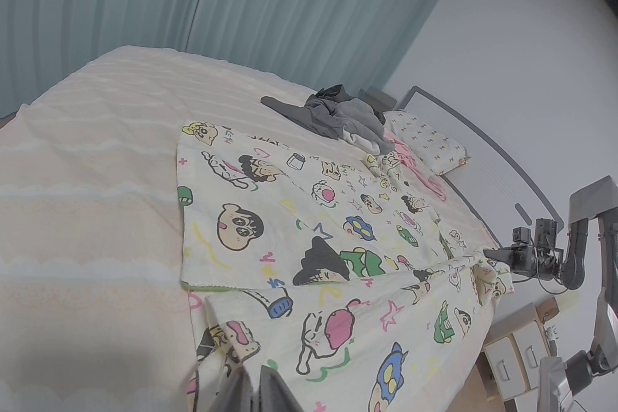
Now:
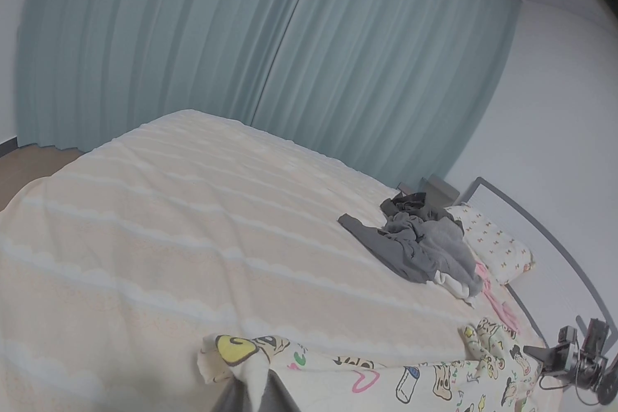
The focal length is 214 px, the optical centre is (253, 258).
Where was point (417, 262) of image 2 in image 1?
[322, 118]
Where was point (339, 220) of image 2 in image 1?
[260, 100]
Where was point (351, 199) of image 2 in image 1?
[276, 94]
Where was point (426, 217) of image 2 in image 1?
[341, 101]
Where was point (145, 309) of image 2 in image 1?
[134, 124]
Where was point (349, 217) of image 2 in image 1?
[268, 98]
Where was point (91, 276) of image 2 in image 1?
[98, 118]
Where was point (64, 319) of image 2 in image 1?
[88, 132]
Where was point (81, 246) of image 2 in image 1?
[85, 112]
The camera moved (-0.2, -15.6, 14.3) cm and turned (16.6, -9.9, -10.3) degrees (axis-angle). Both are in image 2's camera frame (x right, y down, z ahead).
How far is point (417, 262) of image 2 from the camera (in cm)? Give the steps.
Match in image 1: (322, 118)
Lens distortion: too large to triangulate
Depth ~ 31.3 cm
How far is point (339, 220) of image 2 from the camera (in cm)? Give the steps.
Match in image 1: (260, 100)
Lens distortion: too large to triangulate
Depth ~ 38.7 cm
